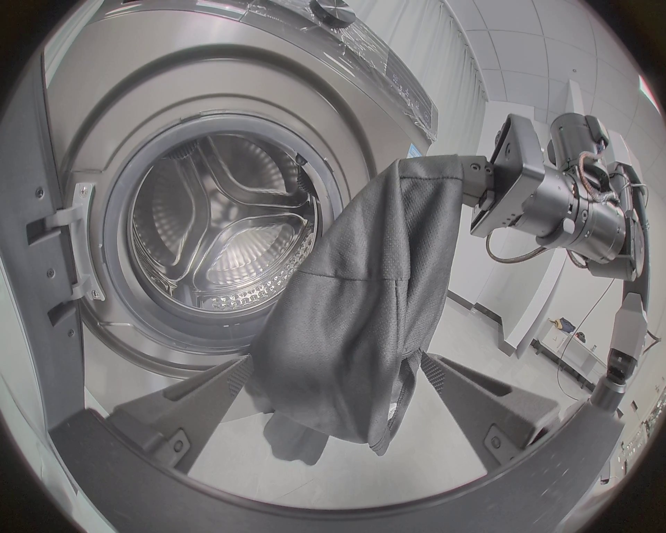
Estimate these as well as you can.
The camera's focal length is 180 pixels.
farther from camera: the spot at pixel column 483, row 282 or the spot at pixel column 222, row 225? The spot at pixel column 483, row 282
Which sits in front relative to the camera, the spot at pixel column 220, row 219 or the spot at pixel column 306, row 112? The spot at pixel column 306, row 112
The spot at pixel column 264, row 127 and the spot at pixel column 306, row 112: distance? ~59 mm
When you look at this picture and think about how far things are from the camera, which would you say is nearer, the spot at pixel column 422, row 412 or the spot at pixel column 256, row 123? The spot at pixel column 256, row 123
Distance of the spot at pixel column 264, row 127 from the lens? ~154 mm
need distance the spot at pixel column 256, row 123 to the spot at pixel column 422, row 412 ~926 mm
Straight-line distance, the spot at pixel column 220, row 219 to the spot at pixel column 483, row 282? ~2621 mm
